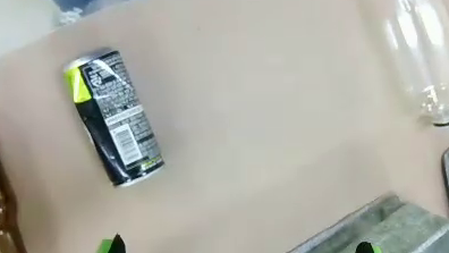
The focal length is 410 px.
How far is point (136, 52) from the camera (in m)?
0.378
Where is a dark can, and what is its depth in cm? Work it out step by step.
Position in the image: (103, 94)
Opposite edges: (86, 54), (140, 179)
Size in the image = sqrt((140 - 86)^2 + (179 - 54)^2) = 136 px
Real size ≈ 11.6 cm
Depth = focal length * real size / size in the image = 410 * 11.6 / 136 = 35.0 cm
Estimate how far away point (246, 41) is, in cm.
40.3
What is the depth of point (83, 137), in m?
0.375
